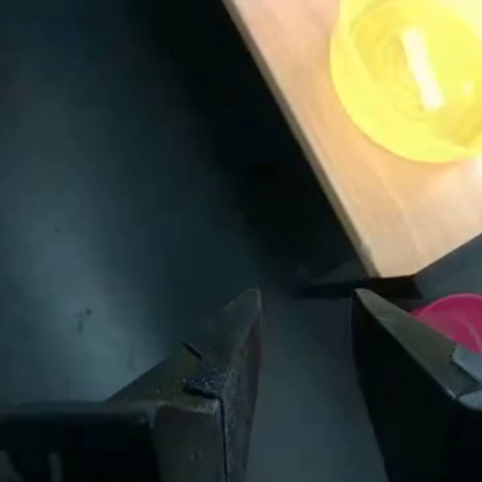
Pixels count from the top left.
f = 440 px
[request] Robot, how far are your fingertips from the yellow bowl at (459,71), in centimetres?
[reply] Distance from the claw tips to the yellow bowl is estimated at 19.0cm.
